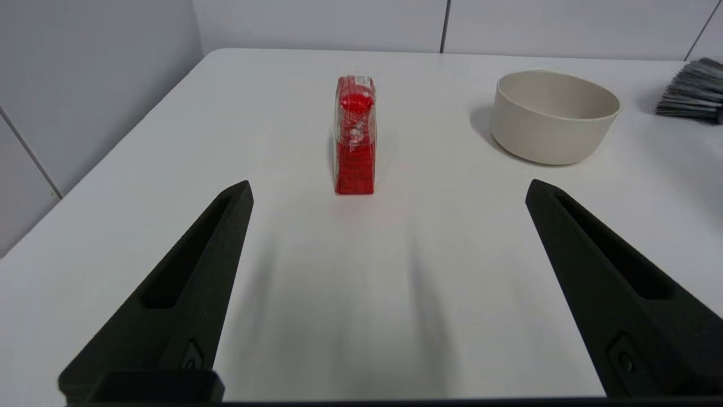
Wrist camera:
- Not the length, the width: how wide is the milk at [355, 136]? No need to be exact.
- Approximately 32 millimeters.
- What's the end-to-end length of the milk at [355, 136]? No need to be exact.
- 97 millimeters.
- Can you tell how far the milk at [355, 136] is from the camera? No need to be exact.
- The milk at [355, 136] sits about 277 millimeters away.
